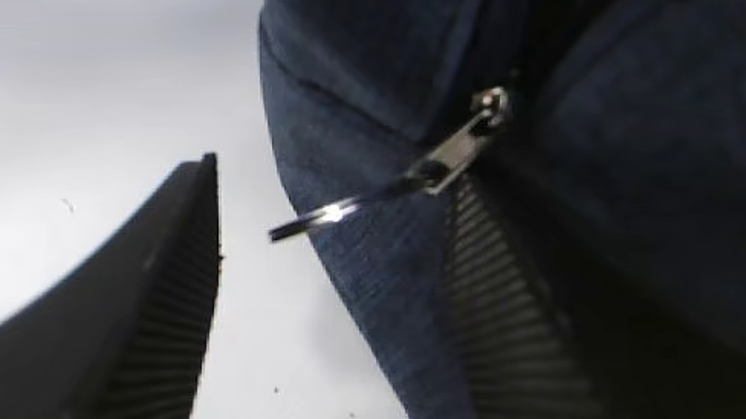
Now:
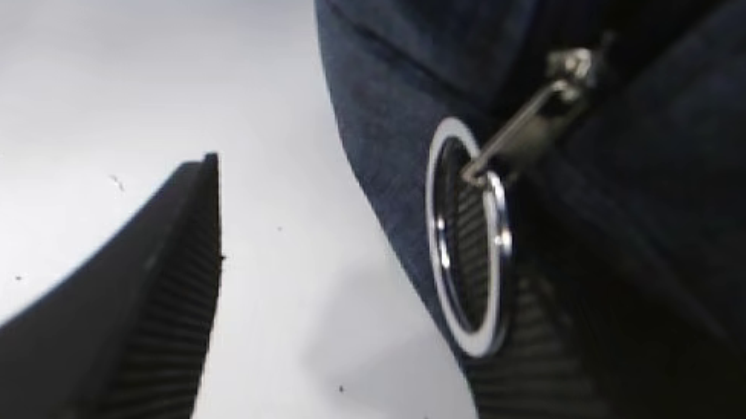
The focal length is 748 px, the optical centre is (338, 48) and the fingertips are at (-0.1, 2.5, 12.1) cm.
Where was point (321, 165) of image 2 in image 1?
[260, 185]
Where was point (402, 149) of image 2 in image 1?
[333, 177]
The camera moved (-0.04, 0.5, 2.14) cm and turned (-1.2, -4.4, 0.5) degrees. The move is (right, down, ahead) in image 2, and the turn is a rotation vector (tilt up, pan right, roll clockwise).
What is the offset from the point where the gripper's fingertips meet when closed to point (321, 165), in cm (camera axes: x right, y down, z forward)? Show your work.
Same point in image 1: (260, 185)
Lens distortion: small
Corrected for the turn = (260, 185) rotated by (1.2, 4.4, -0.5) degrees = (319, 169)
Disparity in y = 169 - 165 = 4 px, too small to triangulate
Depth by eye ~ 21.6 cm
Right of the camera = (x - centre x) * depth / focal length = (321 - 338) * 21.6 / 748 = -0.5 cm
Down from the camera = (y - centre y) * depth / focal length = (165 - 48) * 21.6 / 748 = 3.4 cm
Offset = (right, down, depth) - fingertips = (-0.5, 3.4, 21.6) - (-0.1, 2.5, 12.1) = (-0.4, 0.9, 9.5) cm
Would closing now pinch that exact spot? no
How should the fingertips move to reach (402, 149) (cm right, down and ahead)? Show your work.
Same point in image 1: (333, 177)
Lens distortion: small, but the point shifts too little to triangulate reliably
Depth by eye ~ 12.9 cm
Right of the camera = (x - centre x) * depth / focal length = (402 - 338) * 12.9 / 748 = 1.1 cm
Down from the camera = (y - centre y) * depth / focal length = (149 - 48) * 12.9 / 748 = 1.7 cm
Offset = (right, down, depth) - fingertips = (1.1, 1.7, 12.9) - (-0.1, 2.5, 12.1) = (1.2, -0.8, 0.8) cm
Would closing now pinch that exact spot? maybe
